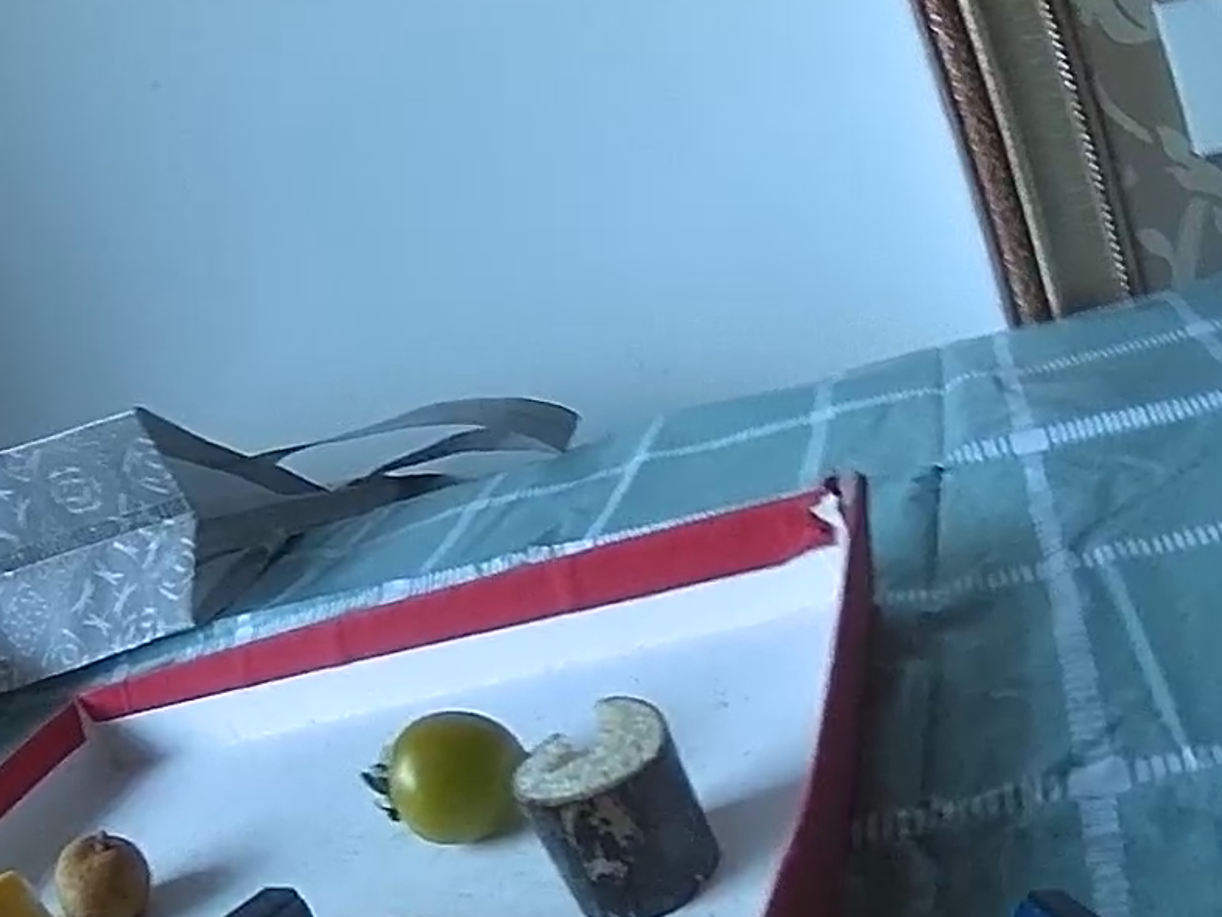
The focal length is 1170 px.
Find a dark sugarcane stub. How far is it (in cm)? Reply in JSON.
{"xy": [612, 807], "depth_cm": 22.7}
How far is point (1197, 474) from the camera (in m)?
0.338
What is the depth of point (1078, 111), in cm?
56.4
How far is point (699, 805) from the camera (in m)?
0.246
